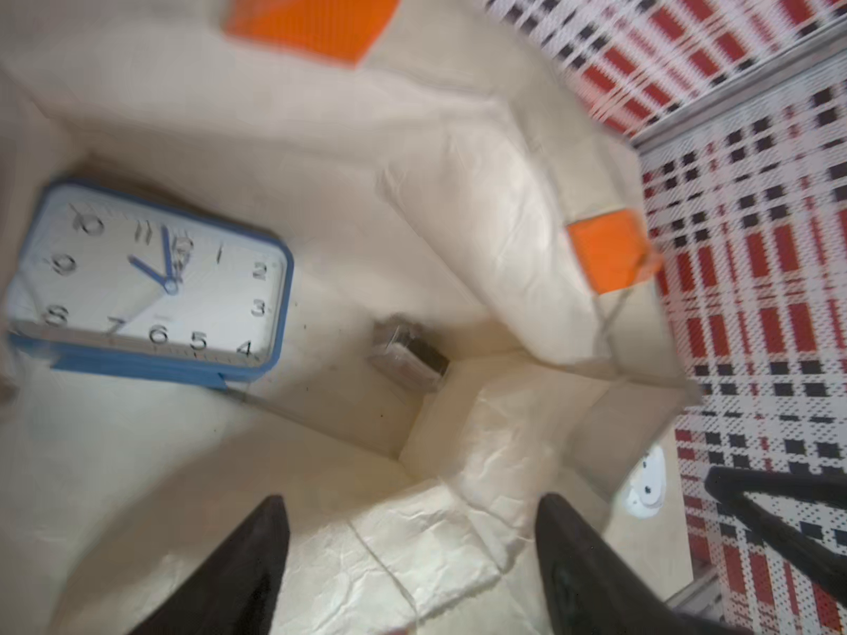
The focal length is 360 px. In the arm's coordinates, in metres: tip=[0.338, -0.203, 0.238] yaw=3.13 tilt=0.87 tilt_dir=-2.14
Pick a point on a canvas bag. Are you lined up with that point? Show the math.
Canvas bag: pixel (447, 219)
Spot straight below the gripper: (263, 445)
Gap right in the image: about 0.063 m
Gap up in the image: about 0.125 m
Image right, in the arm's axes = (cos(yaw), sin(yaw)) = (cos(3.13), sin(3.13)) = (-1.000, 0.012)
Image up, in the arm's axes = (-sin(yaw), cos(yaw)) = (-0.012, -1.000)
Move = gap right * image right + gap up * image up = 0.063 * (-1.000, 0.012) + 0.125 * (-0.012, -1.000) = (-0.065, -0.124) m
Target = tip + move = (0.338, -0.203) + (-0.065, -0.124) = (0.273, -0.327) m
Distance to move = sqrt((-0.065)^2 + (-0.124)^2) = 0.140 m
Lined up (within 0.02 m)? 0.140 >= 0.02, so no
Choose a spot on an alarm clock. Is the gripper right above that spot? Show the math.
Alarm clock: pixel (149, 280)
Spot straight below the gripper: (263, 445)
Gap right in the image: about -0.083 m
Gap up in the image: about 0.102 m
Image right, in the arm's axes = (cos(yaw), sin(yaw)) = (cos(3.13), sin(3.13)) = (-1.000, 0.012)
Image up, in the arm's axes = (-sin(yaw), cos(yaw)) = (-0.012, -1.000)
Move = gap right * image right + gap up * image up = -0.083 * (-1.000, 0.012) + 0.102 * (-0.012, -1.000) = (0.082, -0.103) m
Target = tip + move = (0.338, -0.203) + (0.082, -0.103) = (0.420, -0.306) m
Distance to move = sqrt(0.082^2 + (-0.103)^2) = 0.132 m
Lined up (within 0.02 m)? 0.132 >= 0.02, so no
